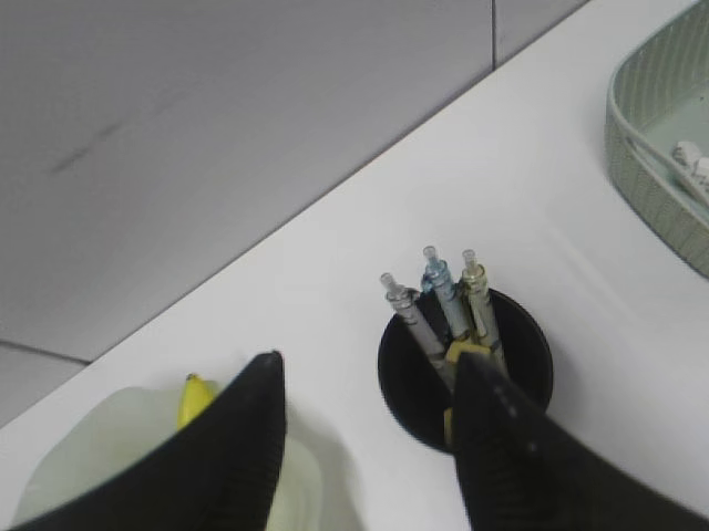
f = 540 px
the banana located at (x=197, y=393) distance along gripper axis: 16.7 cm
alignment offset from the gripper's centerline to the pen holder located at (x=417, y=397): right 2.7 cm / down 9.0 cm
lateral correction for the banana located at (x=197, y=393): left
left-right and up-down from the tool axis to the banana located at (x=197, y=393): left 9.5 cm / down 11.9 cm
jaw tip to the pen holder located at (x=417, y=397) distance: 15.5 cm
